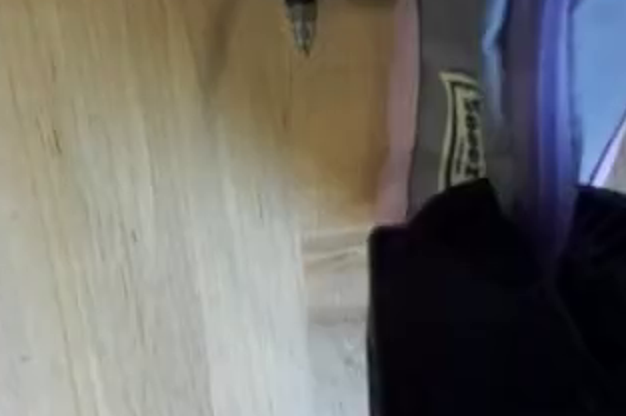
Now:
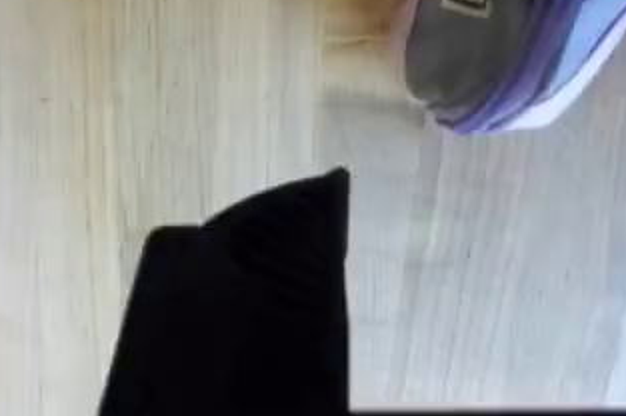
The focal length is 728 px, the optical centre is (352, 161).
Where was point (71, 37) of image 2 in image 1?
[43, 292]
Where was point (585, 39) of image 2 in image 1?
moved
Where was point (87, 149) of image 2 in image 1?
[76, 402]
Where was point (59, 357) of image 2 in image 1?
out of view
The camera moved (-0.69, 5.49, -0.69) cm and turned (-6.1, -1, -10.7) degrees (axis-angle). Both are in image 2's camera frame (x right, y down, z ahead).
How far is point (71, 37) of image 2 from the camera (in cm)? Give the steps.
Same point in image 1: (43, 292)
Lens distortion: small
Corrected for the turn = (43, 292) rotated by (6.1, 1, 10.7) degrees = (49, 156)
Shift in y = 156 - 37 = 119 px
Pixels from centre = 156 - 161 = -5 px
Depth = (focal length * move down - pixels from centre * move ahead) / shift = (728 * 5.49 - (-5) * (-0.69)) / 119 = (3996.72 - 3.45) / 119 = 3993.27 / 119 = 33.6 cm
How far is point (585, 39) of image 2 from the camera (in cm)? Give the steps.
Same point in image 1: it moved, so can't triangulate
Depth by eye: about 20.3 cm
